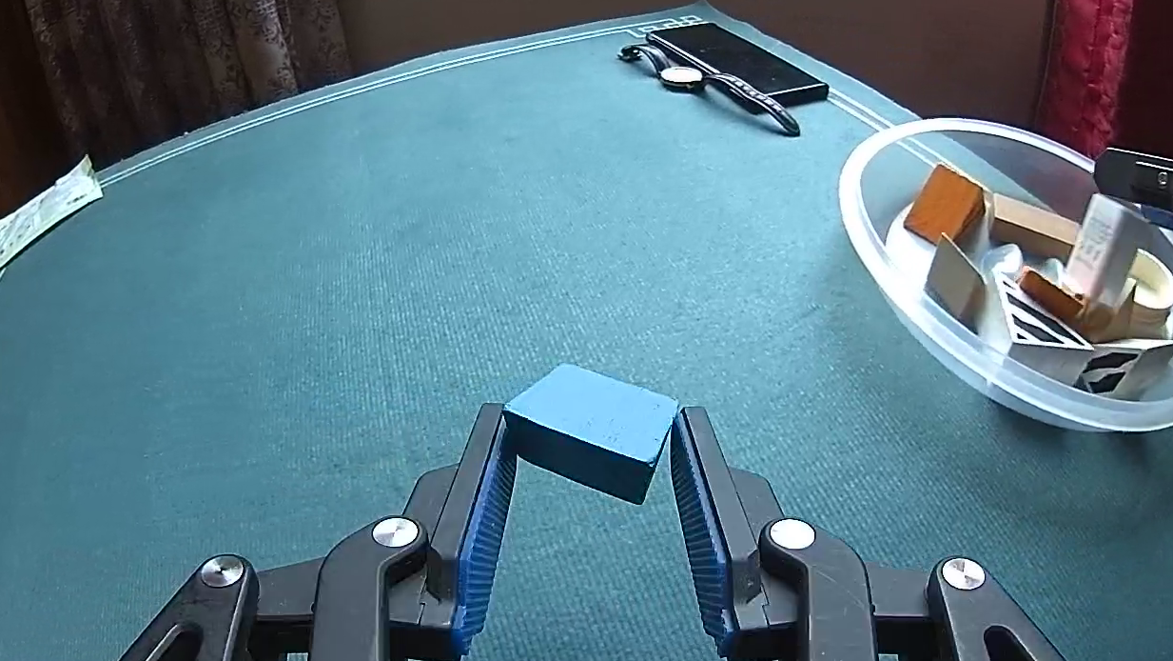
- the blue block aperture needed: 3 centimetres
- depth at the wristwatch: 41 centimetres
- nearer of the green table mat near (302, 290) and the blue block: The blue block
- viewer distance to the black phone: 43 centimetres
